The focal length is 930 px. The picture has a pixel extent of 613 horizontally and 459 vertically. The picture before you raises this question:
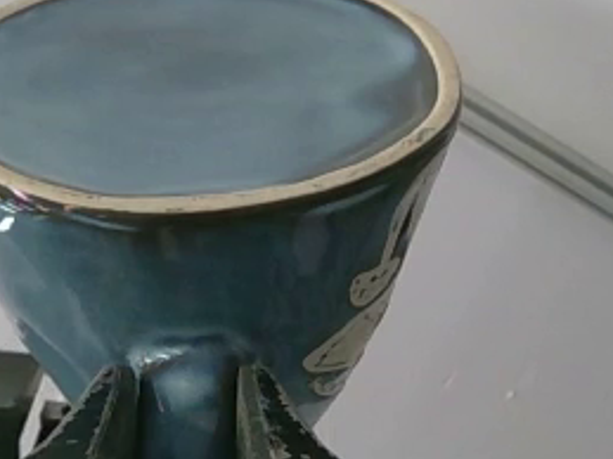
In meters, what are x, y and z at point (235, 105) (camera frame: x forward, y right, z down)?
(0.156, -0.012, -0.021)

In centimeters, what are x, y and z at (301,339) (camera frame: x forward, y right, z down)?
(14.9, -0.1, 1.8)

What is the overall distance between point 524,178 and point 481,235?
0.074m

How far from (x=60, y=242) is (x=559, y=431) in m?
0.806

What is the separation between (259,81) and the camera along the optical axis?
0.162 metres

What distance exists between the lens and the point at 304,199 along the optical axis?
0.443 feet

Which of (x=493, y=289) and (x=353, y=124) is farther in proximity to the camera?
(x=493, y=289)

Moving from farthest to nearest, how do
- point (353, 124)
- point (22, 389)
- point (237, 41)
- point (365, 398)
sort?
point (365, 398), point (22, 389), point (237, 41), point (353, 124)

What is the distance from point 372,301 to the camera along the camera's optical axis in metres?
0.159

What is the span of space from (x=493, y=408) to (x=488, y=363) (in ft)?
0.135

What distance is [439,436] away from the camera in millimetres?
848

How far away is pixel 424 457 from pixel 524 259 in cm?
21.2

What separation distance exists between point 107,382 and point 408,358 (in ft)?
2.455

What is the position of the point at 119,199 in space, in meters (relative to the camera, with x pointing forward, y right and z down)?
(0.131, -0.027, -0.004)

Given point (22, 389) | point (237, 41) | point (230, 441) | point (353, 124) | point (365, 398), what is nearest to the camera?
point (230, 441)

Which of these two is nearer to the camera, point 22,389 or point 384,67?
point 384,67

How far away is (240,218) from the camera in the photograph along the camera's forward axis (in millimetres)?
133

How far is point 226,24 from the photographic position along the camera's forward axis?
0.178m

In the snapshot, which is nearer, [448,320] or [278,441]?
[278,441]

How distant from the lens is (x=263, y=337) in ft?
0.473

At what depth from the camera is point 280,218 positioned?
135 millimetres

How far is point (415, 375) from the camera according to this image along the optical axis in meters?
0.858

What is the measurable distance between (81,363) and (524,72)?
75.6cm
